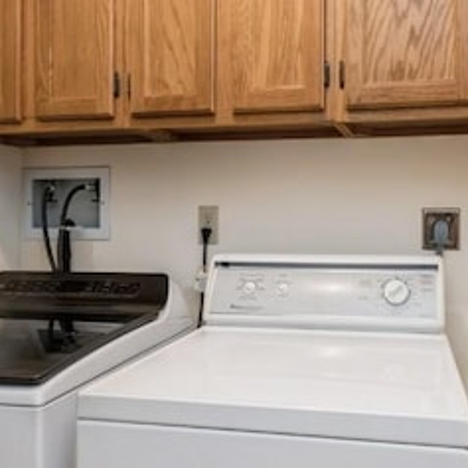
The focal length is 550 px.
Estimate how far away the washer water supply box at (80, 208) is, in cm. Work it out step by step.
Opposite edges: (24, 203), (109, 203)
Actual size ≈ 30.4 cm
Size in pixels = 109 - 24 = 85 px
Depth = focal length * actual size / size in pixels = 550 * 30.4 / 85 = 196.7 cm
